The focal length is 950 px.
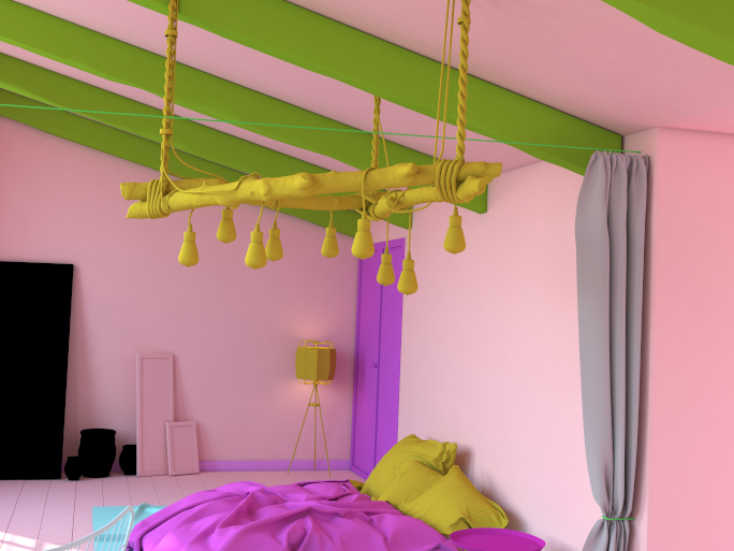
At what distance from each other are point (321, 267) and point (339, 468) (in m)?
2.31

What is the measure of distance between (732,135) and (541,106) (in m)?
1.09

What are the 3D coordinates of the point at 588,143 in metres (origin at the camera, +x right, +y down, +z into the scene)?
(1.29, -0.77, 5.52)

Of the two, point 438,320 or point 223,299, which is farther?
point 223,299

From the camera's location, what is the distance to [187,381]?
10462mm

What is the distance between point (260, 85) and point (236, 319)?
14.1ft

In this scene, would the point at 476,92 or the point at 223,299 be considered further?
the point at 223,299

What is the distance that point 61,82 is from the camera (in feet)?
27.5

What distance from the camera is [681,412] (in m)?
5.28

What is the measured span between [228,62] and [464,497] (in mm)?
3469

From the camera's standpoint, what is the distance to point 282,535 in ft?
20.3

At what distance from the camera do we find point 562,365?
244 inches

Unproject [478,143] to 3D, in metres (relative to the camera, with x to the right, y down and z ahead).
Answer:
(0.78, -0.92, 6.65)

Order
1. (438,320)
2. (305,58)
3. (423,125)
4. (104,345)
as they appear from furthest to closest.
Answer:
1. (104,345)
2. (438,320)
3. (423,125)
4. (305,58)

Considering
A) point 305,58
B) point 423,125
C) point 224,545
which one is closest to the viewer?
point 305,58

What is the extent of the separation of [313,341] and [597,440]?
224 inches

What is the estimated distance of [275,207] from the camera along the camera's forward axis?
16.6ft

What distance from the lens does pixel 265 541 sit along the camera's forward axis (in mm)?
6124

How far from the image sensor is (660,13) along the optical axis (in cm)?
335

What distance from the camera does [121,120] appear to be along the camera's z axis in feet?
27.9

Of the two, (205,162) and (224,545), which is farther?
(205,162)

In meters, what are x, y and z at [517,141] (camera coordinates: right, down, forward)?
(0.86, -0.76, 5.40)

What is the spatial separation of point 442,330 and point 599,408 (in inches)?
124
